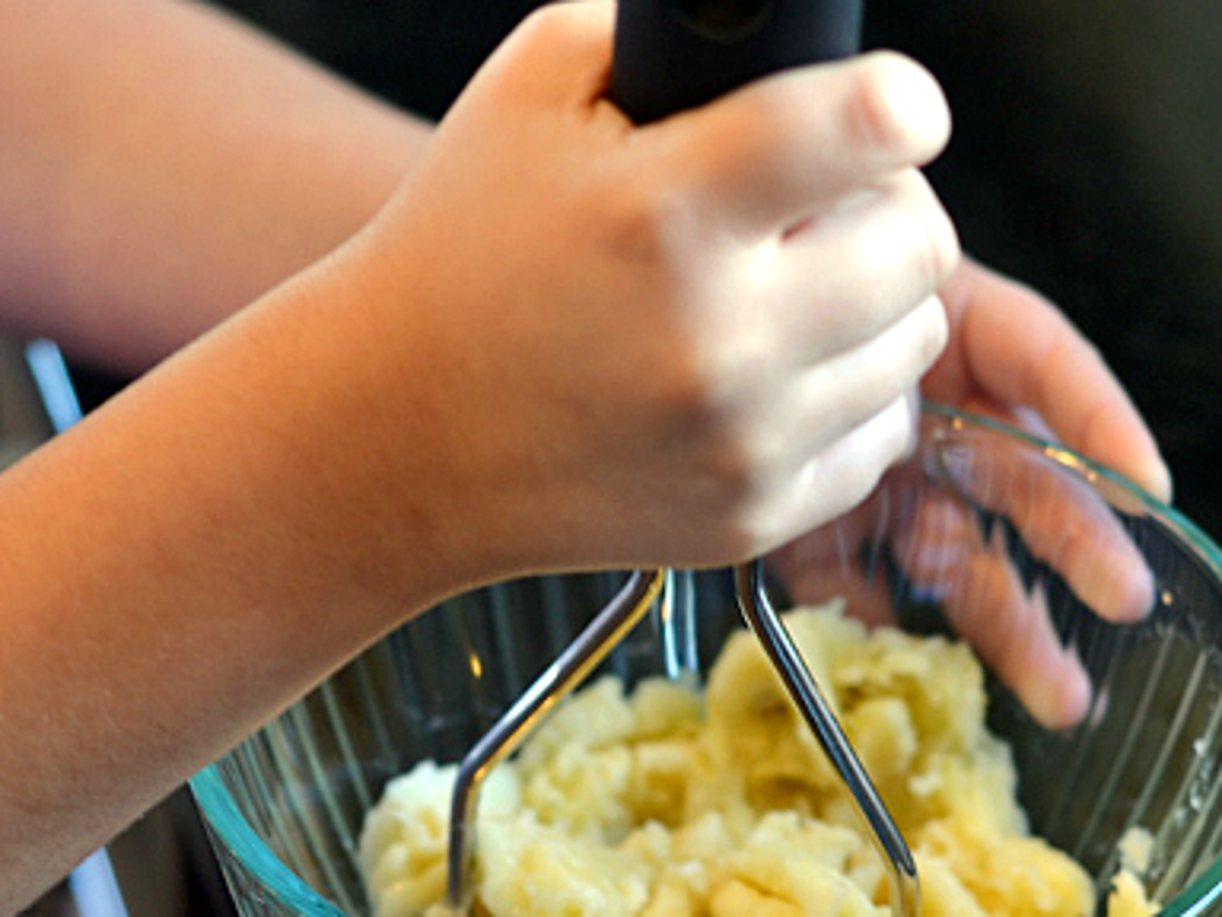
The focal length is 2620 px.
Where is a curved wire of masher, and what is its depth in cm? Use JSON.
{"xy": [790, 679], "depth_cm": 50.4}
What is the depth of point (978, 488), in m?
0.608
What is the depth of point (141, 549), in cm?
47.1
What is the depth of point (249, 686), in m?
0.480
